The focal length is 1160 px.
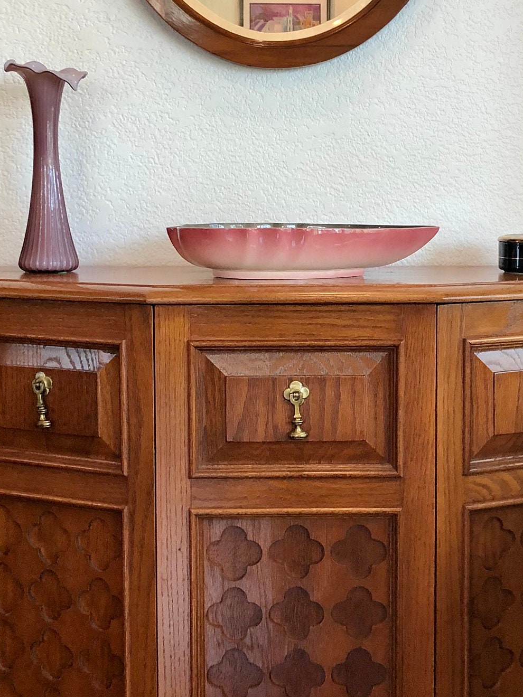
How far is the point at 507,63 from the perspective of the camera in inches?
85.9

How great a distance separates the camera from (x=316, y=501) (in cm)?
182

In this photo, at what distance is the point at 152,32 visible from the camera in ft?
7.18

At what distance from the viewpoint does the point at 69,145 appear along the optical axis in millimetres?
2230

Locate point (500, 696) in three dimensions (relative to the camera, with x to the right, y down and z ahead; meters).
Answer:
(0.39, 0.57, 1.91)

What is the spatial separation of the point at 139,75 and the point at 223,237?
1.89 ft

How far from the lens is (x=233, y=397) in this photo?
1805 millimetres

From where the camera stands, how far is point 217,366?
1.80 meters

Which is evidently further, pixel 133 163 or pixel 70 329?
pixel 133 163

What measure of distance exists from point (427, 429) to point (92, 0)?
3.44 ft

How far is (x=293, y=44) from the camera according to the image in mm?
2153

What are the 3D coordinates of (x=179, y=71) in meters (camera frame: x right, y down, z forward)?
(-0.15, -0.53, 2.20)

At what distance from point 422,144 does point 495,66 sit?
0.20 meters

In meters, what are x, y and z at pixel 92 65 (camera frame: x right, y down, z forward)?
(-0.32, -0.54, 2.20)

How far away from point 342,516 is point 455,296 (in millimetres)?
391

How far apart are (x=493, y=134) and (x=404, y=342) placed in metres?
0.63

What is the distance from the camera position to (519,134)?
2.20 m

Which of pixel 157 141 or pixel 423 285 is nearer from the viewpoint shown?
pixel 423 285

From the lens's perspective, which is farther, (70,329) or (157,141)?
(157,141)

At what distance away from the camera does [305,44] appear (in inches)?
84.8

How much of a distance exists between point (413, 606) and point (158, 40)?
1141 millimetres
